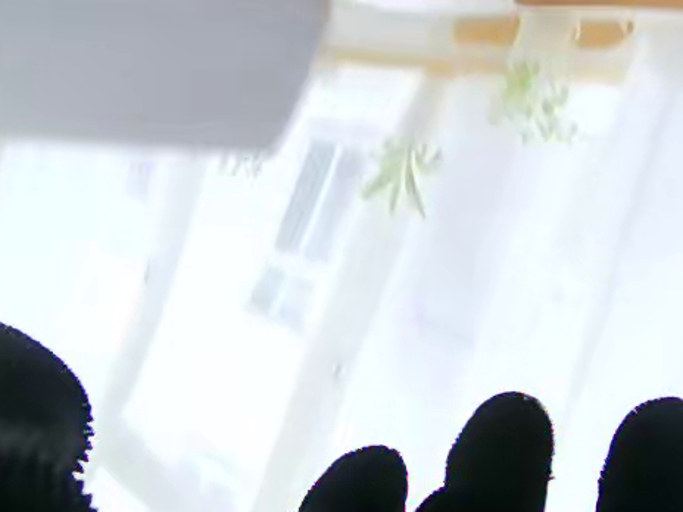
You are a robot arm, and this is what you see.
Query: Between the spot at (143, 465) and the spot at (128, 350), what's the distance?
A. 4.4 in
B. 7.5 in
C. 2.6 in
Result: A
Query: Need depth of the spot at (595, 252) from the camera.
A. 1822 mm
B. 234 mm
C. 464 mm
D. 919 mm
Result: C
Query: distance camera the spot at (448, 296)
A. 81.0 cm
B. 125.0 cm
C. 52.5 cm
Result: C
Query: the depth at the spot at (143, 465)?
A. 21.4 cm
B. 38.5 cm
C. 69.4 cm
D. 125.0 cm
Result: C
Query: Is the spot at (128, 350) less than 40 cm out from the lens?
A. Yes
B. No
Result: B
